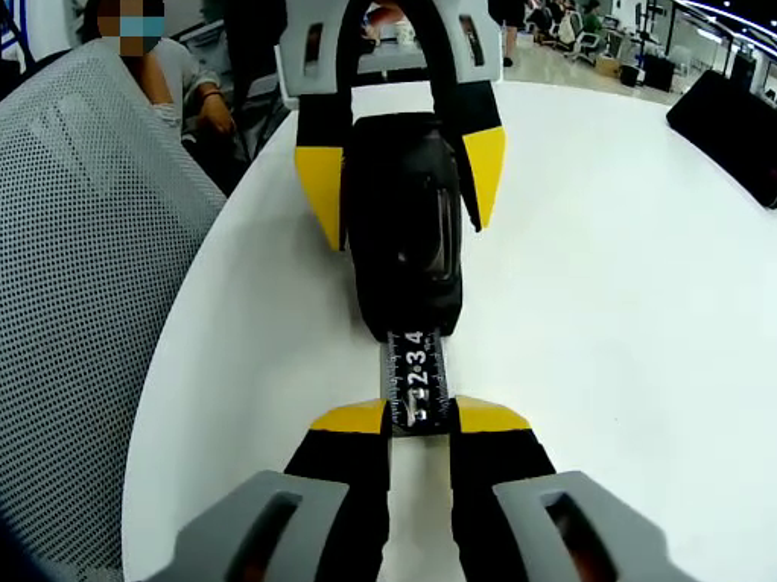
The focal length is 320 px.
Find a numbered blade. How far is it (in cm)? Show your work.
Position in the image: (414, 353)
Edges: (388, 386), (446, 380)
Apparent size = sqrt((446 - 388)^2 + (386 - 380)^2) = 58 px
Real size ≈ 2.3 cm
Depth = focal length * real size / apparent size = 320 * 2.3 / 58 = 12.7 cm
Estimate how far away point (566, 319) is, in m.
0.151
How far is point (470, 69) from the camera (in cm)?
12.3
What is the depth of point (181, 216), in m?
0.210
